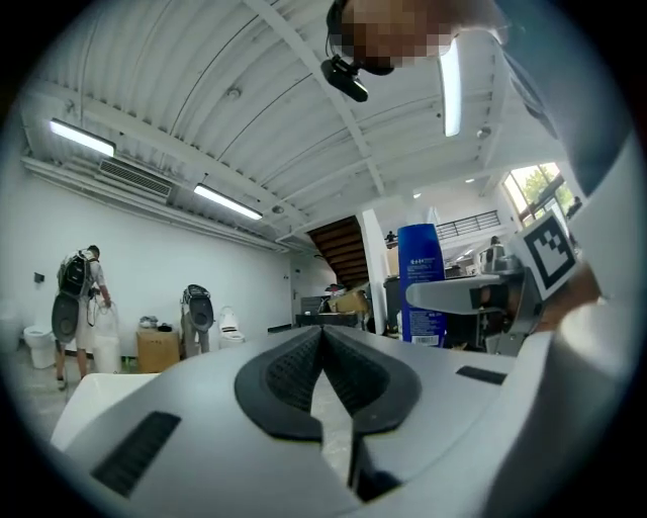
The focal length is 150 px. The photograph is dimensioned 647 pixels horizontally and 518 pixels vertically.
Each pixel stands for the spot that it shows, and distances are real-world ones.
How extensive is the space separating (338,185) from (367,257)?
1321 millimetres

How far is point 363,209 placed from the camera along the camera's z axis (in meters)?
2.75

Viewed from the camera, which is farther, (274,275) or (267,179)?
(274,275)

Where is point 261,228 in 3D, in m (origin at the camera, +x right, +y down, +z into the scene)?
(-1.444, -0.658, 3.507)

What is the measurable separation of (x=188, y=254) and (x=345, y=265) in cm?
370.6

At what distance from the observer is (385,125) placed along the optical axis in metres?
1.37

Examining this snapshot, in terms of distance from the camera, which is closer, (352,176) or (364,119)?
(364,119)

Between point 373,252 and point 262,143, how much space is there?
2497mm

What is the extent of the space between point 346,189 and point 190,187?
246.2 centimetres

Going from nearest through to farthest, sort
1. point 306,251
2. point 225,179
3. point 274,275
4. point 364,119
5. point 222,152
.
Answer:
1. point 364,119
2. point 222,152
3. point 225,179
4. point 274,275
5. point 306,251

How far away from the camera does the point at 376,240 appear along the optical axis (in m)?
3.40

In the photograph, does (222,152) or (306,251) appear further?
(306,251)

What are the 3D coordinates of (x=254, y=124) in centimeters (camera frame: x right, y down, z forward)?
(-72.4, -141.2, 126.9)

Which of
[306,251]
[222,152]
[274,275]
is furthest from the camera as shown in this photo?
[306,251]

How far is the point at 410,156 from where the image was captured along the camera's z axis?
1.78m

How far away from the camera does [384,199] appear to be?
7.953 ft

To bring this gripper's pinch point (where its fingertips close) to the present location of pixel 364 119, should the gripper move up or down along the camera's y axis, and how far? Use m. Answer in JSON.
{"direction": "up", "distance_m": 1.547}

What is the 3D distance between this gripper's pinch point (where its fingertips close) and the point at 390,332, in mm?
2628

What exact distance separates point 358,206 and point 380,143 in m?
1.18

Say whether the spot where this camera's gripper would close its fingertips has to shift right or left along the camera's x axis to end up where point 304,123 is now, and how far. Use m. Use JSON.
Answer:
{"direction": "left", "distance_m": 0.186}

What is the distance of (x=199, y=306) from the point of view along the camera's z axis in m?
1.66

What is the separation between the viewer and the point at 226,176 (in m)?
1.76

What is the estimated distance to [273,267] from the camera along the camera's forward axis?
420.2 cm

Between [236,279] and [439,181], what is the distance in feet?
14.30

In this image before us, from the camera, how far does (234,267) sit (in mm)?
3175

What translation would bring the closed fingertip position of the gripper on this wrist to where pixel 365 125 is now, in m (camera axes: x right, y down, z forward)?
(0.494, -1.526, 1.279)

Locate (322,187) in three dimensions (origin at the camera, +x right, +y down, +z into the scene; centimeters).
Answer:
(2.9, -113.6, 242.8)
